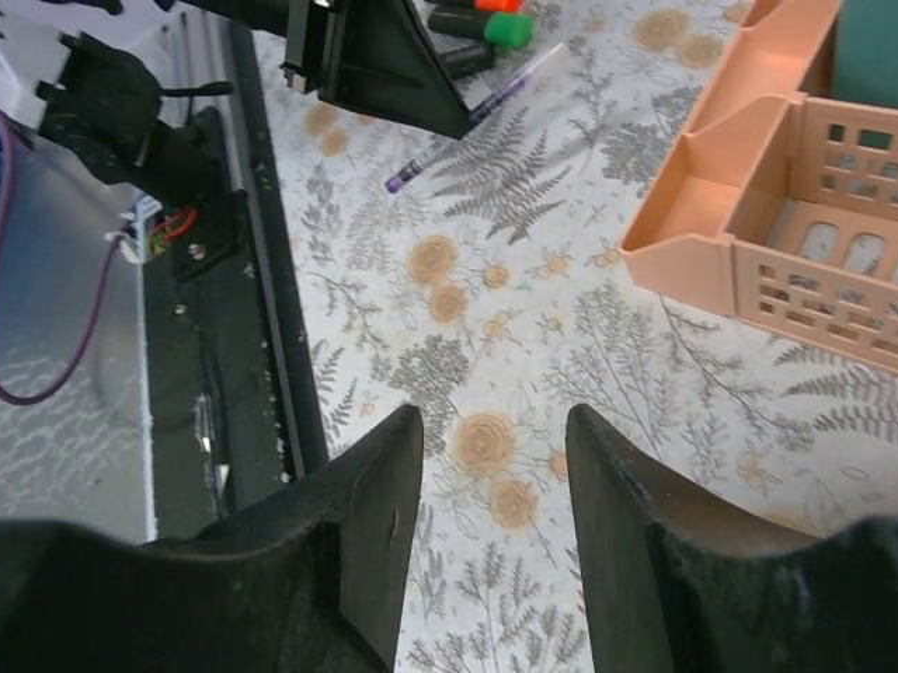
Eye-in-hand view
1. On which side, left or right, of the fingers is the green cap near x=510, y=27? Tell me briefly.
My answer: right.
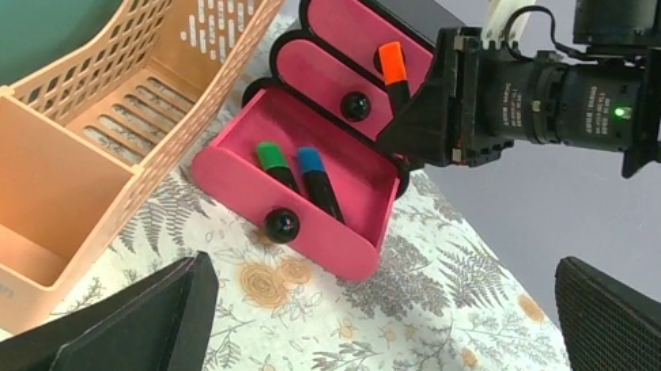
2. On which side, left or right, of the fingers is the green-capped marker near x=274, y=152? Tell me briefly.
My answer: left.
